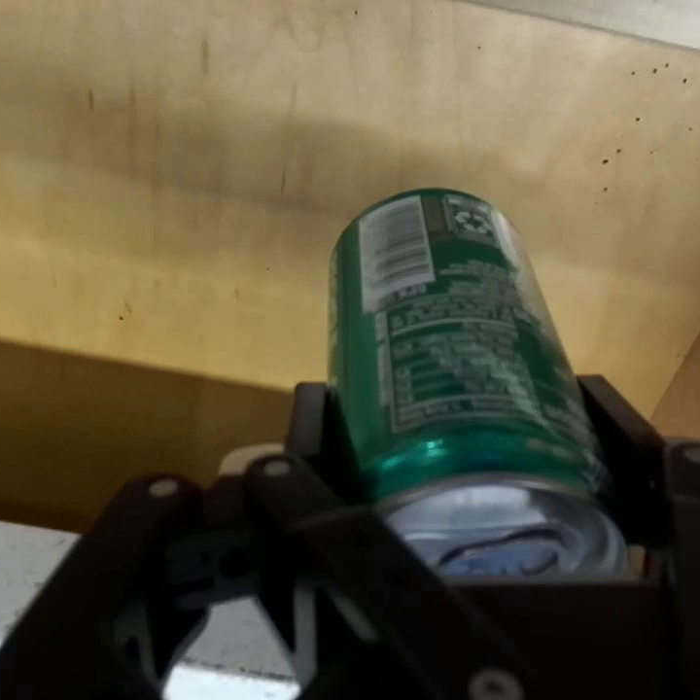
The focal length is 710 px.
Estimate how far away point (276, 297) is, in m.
0.290
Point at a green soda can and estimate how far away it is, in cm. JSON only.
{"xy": [470, 429], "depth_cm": 12.1}
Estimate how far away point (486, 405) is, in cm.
12.5
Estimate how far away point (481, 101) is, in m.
0.241
